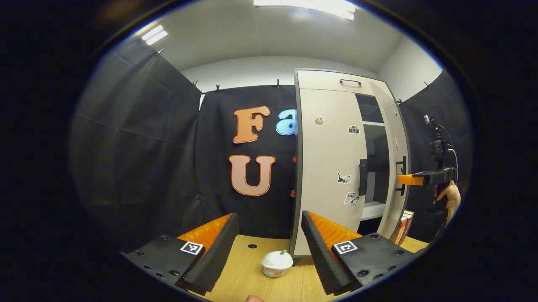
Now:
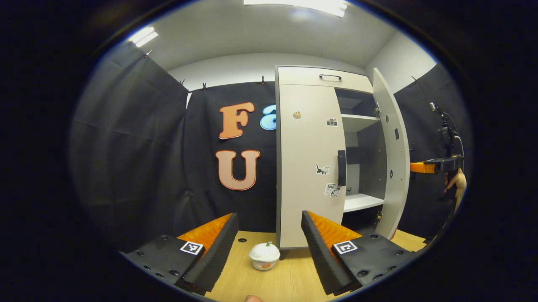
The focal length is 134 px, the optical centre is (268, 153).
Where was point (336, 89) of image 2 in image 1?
[356, 94]
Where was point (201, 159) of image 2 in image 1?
[213, 163]
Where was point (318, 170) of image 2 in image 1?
[340, 179]
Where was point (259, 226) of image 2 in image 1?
[271, 232]
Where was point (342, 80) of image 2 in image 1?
[362, 85]
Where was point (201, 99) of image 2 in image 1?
[214, 101]
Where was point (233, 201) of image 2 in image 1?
[245, 206]
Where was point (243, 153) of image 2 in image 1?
[257, 158]
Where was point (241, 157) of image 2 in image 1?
[255, 162]
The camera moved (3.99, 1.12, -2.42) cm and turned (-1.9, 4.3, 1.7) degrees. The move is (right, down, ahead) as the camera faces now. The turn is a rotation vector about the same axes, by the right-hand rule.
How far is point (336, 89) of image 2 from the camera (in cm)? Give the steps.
Match in image 1: (356, 94)
Lens distortion: too large to triangulate
Depth by eye ≈ 52.8 cm
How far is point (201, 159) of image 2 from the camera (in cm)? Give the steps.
Match in image 1: (213, 163)
Lens distortion: too large to triangulate
Depth by eye ≈ 95.5 cm
